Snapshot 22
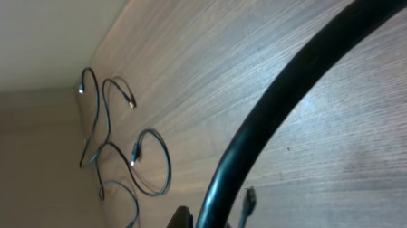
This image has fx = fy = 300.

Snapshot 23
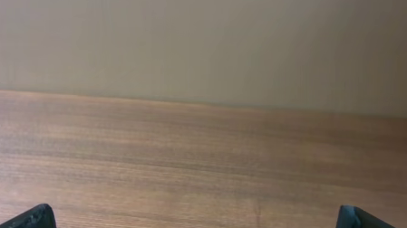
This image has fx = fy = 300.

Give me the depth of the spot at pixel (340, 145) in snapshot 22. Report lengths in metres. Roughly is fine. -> 0.28 meters
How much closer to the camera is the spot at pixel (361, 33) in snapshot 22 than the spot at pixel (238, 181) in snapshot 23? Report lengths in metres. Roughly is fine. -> 0.34 meters
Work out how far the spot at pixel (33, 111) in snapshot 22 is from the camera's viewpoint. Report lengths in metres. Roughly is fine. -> 0.88 meters
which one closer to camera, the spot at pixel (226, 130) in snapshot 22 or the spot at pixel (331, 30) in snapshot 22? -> the spot at pixel (331, 30) in snapshot 22
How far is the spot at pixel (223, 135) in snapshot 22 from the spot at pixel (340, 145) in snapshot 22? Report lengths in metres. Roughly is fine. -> 0.17 meters
